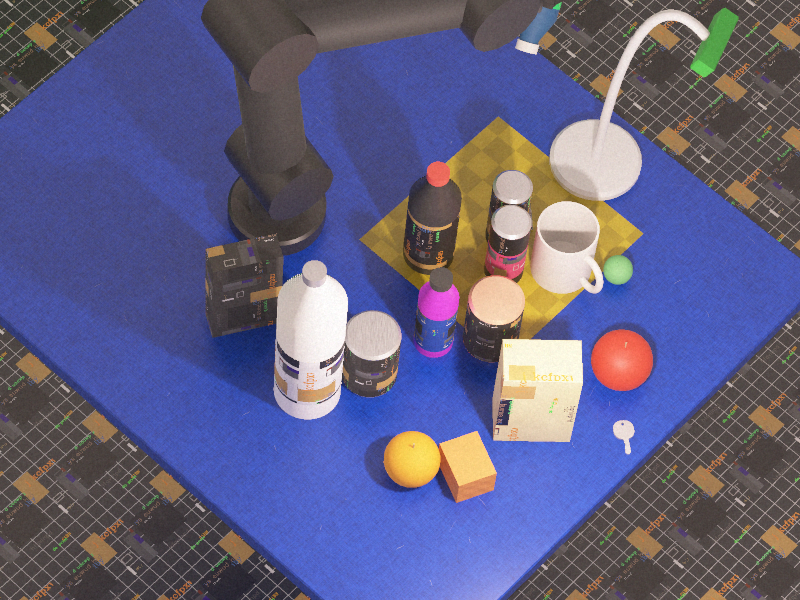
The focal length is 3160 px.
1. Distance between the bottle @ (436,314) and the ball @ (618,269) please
0.29 metres
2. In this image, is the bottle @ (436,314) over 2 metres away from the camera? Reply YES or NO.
YES
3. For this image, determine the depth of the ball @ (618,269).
4.22 metres
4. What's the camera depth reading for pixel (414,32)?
3.91 metres
